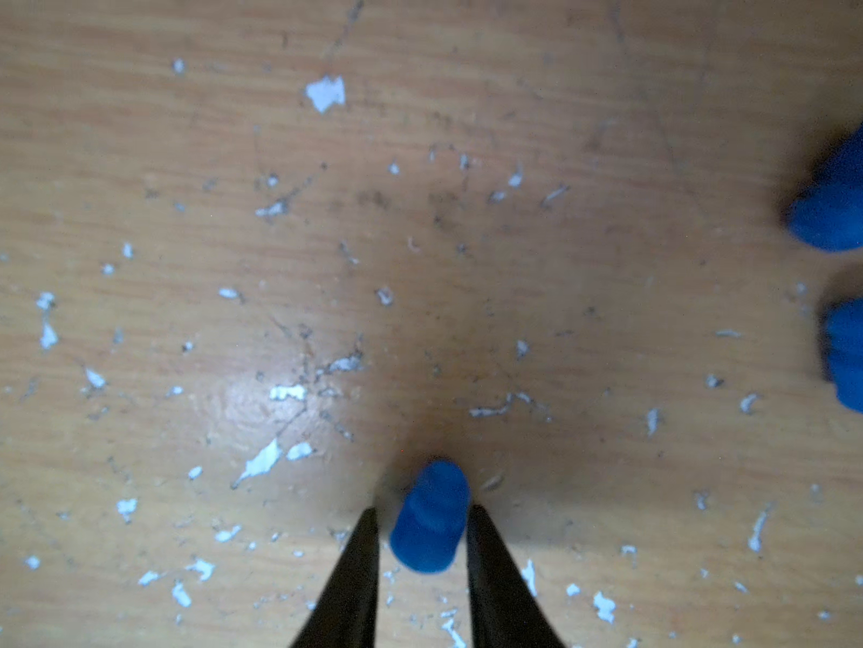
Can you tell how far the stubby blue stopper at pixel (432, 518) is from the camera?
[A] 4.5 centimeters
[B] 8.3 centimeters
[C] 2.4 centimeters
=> [B] 8.3 centimeters
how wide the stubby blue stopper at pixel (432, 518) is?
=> 1.5 centimeters.
